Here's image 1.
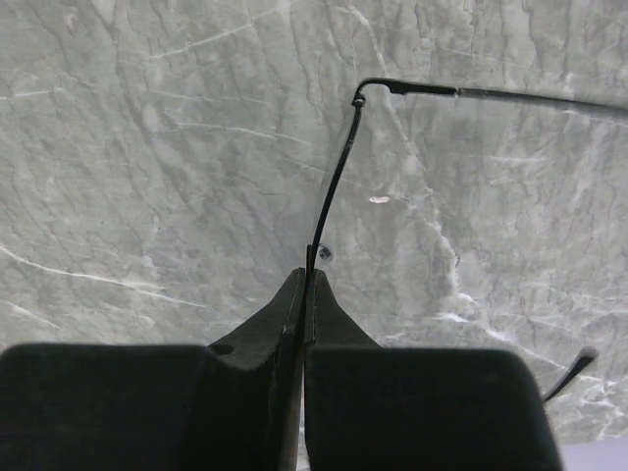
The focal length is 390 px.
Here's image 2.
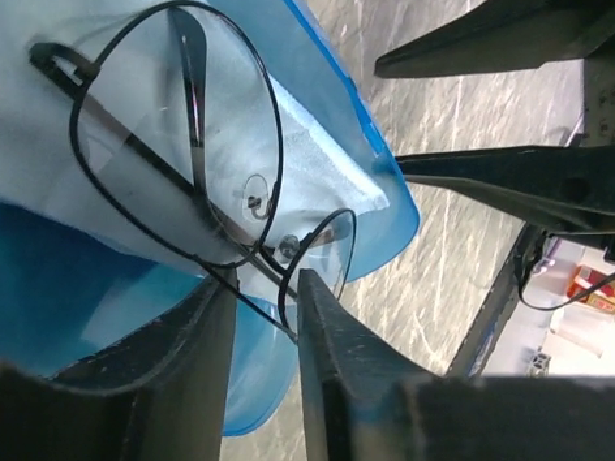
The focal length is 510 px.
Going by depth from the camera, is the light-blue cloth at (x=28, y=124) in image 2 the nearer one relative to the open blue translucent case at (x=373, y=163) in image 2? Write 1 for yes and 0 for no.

1

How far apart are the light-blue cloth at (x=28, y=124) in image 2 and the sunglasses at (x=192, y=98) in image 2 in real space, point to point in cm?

3.4cm

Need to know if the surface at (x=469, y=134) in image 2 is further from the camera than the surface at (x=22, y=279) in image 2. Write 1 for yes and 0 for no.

1

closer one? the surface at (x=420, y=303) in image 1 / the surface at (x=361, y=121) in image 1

The surface at (x=361, y=121) in image 1

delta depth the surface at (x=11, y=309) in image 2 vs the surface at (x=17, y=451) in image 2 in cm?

8.3cm

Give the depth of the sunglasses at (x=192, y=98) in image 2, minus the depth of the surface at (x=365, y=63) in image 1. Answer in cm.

-2.6cm

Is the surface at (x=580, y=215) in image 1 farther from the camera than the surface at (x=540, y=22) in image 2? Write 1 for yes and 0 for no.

1

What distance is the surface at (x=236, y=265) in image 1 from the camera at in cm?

17.9cm

